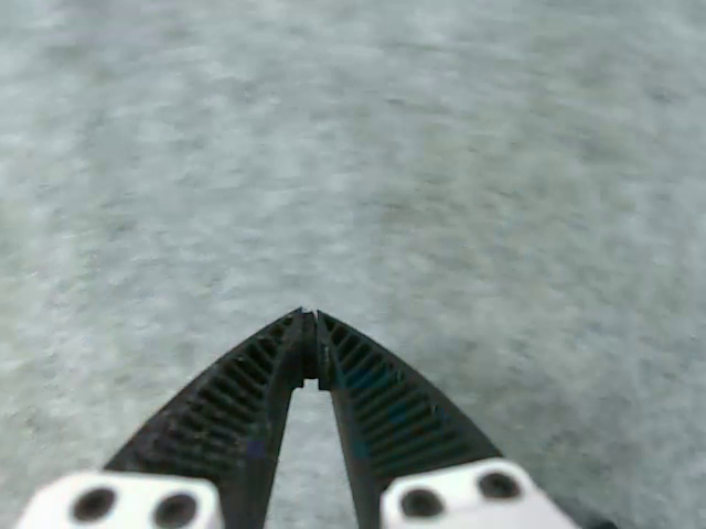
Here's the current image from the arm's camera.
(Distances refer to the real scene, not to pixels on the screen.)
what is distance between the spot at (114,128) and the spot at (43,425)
roughly 10.2 cm
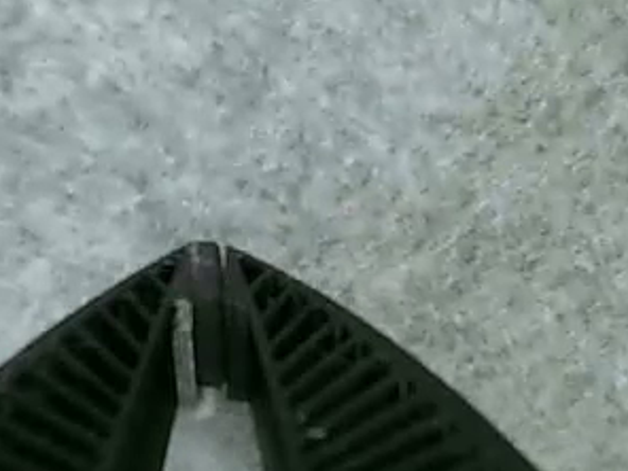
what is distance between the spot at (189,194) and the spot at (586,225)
roughly 5.9 cm
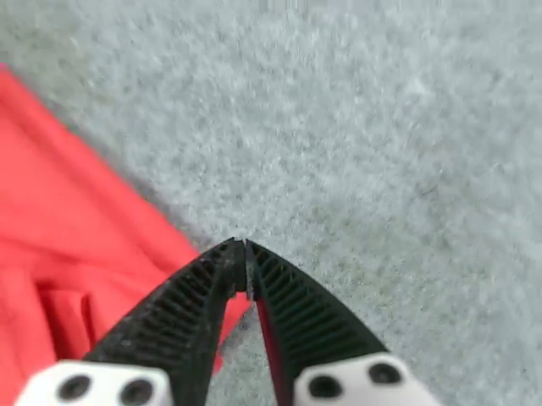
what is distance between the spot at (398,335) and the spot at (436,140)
roughly 11.0 cm
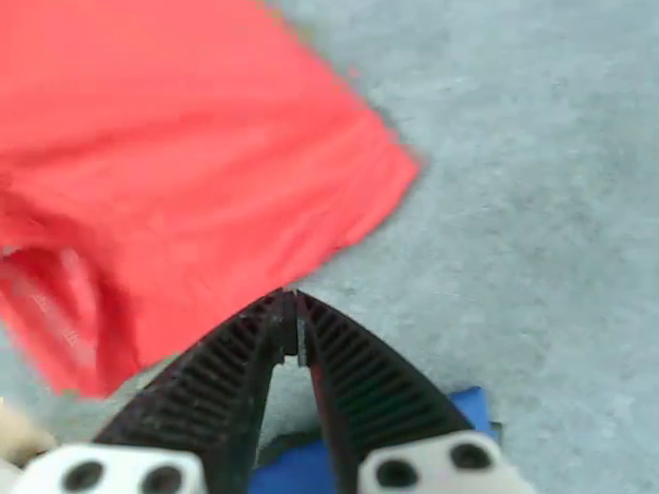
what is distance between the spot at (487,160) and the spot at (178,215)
roughly 16.1 cm
